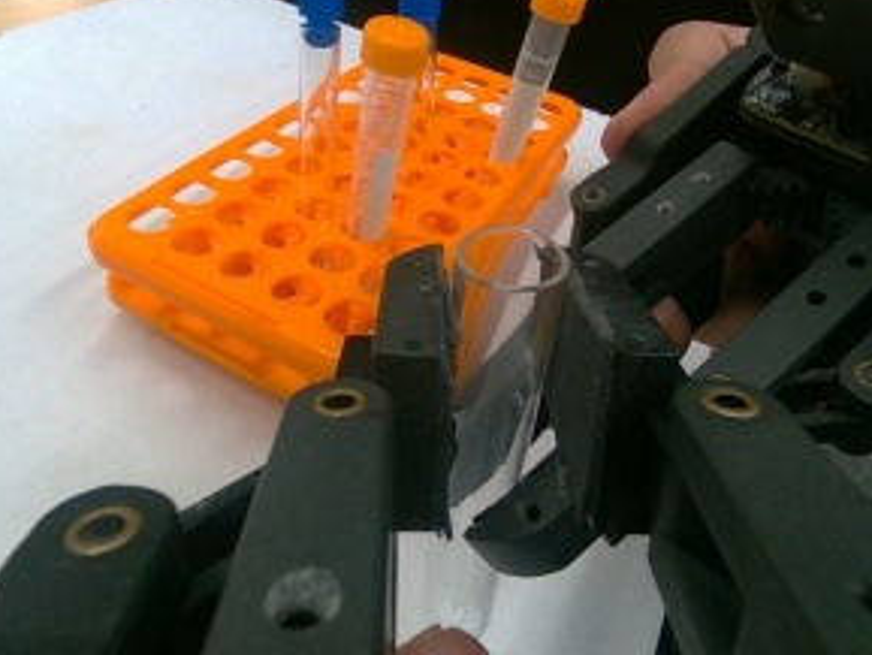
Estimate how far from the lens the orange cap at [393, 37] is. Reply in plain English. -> From the lens, the orange cap at [393, 37] is about 7.8 in away.
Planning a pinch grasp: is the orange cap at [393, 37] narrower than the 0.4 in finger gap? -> no
